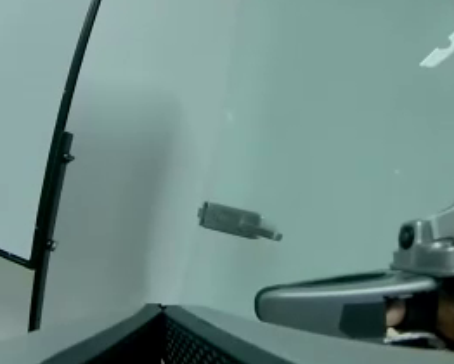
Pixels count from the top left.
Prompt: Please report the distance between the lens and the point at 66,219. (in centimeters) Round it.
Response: 88 cm

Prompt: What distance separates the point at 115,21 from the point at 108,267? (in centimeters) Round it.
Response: 100 cm

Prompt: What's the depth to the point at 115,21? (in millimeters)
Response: 901 mm

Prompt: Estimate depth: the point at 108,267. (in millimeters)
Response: 888 mm

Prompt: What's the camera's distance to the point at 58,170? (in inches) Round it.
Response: 19 in

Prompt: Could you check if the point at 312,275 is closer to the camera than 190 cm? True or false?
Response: true

